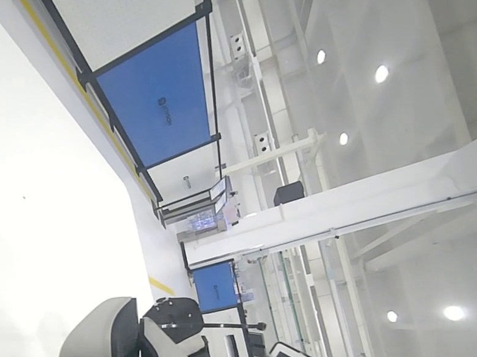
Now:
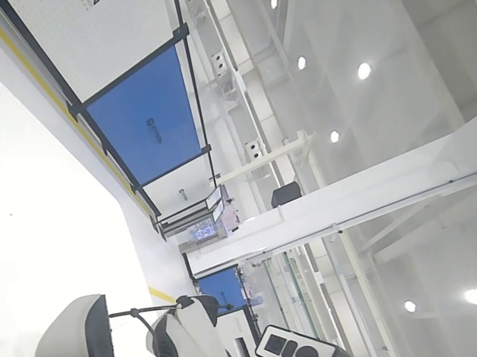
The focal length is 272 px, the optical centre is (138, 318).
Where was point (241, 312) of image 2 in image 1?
[234, 310]
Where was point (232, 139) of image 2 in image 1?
[242, 129]
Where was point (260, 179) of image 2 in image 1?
[265, 174]
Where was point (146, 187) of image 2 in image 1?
[150, 170]
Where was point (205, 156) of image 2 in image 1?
[214, 144]
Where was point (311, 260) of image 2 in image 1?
[305, 261]
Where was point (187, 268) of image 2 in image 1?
[183, 257]
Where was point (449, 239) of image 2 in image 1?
[439, 255]
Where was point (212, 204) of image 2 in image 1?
[215, 196]
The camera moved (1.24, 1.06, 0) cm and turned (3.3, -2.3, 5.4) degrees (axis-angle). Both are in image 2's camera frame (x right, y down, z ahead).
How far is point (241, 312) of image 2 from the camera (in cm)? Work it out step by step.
Match in image 1: (234, 310)
Lens distortion: small
With the camera's turn undone = (234, 310) rotated by (-3.3, 2.3, -5.4) degrees = (246, 316)
Shift in x = 246 − 241 = 5 px, too small to triangulate
Depth by eye ≈ 116.5 cm
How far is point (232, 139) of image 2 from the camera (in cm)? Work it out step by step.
Match in image 1: (242, 129)
Lens distortion: small
With the camera's turn undone = (242, 129) rotated by (-3.3, 2.3, -5.4) degrees = (233, 140)
Shift in x = 233 − 232 = 1 px, too small to triangulate
Depth by eye ≈ 540.6 cm
